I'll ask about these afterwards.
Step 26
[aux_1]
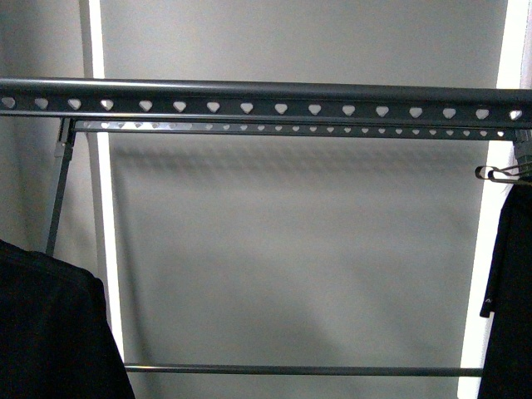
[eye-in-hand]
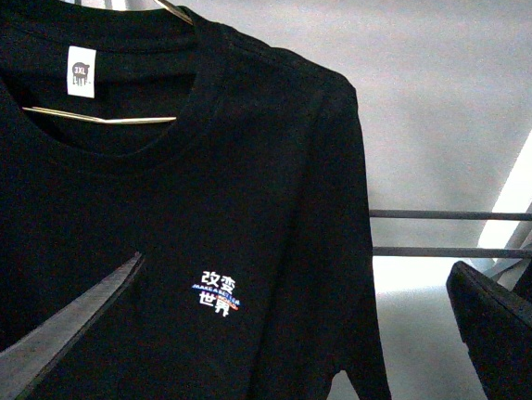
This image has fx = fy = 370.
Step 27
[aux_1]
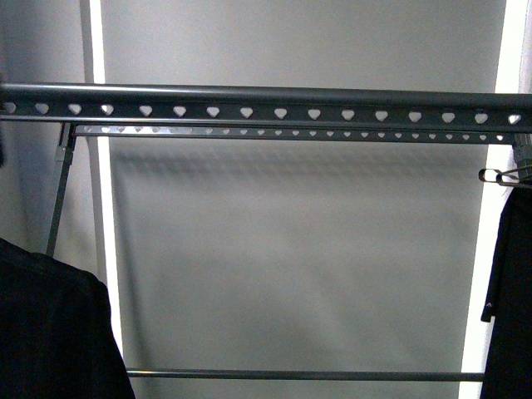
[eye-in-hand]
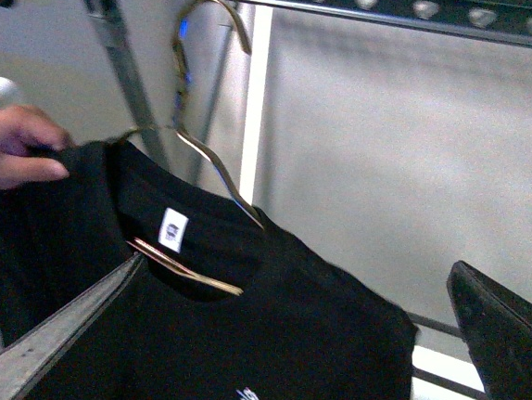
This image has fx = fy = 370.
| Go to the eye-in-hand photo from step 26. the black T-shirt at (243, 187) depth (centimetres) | 28 |
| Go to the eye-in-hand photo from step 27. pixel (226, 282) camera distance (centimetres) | 27 |
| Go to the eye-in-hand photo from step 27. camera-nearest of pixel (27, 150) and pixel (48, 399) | pixel (48, 399) |
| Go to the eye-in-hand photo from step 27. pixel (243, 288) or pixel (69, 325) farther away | pixel (243, 288) |
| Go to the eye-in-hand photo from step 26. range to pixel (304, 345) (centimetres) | 36 |
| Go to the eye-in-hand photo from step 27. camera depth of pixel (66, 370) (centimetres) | 7 |
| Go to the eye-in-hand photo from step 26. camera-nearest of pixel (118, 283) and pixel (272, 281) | pixel (118, 283) |
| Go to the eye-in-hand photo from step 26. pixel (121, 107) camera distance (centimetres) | 26 |
